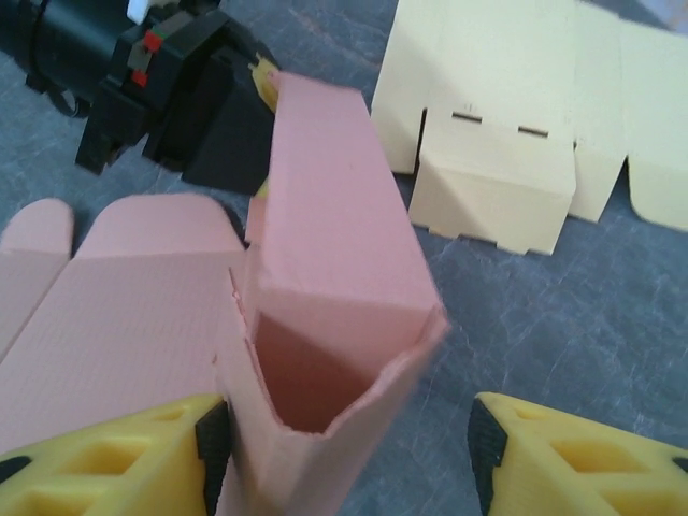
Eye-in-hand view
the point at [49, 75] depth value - 0.174 metres
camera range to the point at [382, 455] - 0.217 metres
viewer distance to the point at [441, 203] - 0.267 metres
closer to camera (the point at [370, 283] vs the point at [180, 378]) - the point at [370, 283]
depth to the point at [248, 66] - 0.182 metres
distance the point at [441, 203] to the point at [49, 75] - 0.210 metres
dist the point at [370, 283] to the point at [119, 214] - 0.222 metres
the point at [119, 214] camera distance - 0.254 metres
